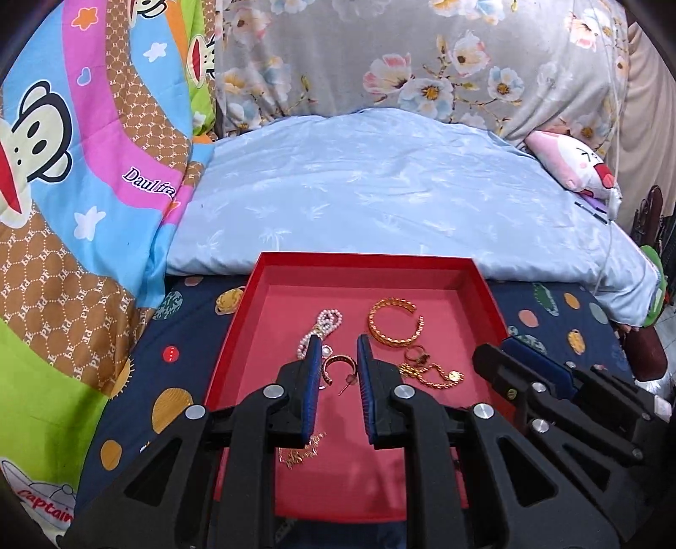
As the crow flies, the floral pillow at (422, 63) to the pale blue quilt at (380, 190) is 69.5 cm.
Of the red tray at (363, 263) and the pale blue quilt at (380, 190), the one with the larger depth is the pale blue quilt.
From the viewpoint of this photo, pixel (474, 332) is 24.5 cm away.
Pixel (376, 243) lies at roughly 31.0 cm from the camera.
